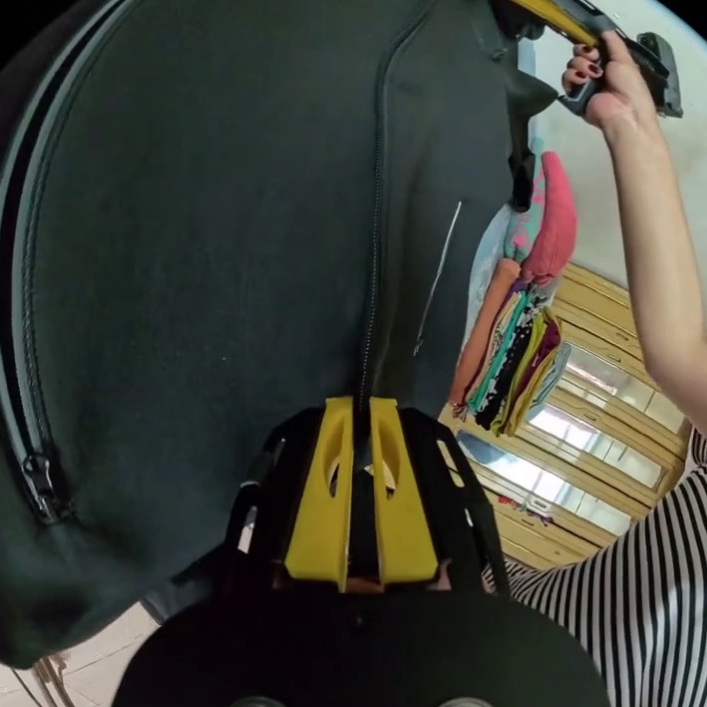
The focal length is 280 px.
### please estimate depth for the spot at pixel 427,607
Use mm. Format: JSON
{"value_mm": 39}

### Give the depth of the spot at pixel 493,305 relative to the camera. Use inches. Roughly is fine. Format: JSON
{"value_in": 31}

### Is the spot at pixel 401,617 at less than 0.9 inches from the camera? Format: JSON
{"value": false}

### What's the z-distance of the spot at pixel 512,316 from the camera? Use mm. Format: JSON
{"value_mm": 774}

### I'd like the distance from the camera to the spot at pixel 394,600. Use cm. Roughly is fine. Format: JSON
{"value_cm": 4}

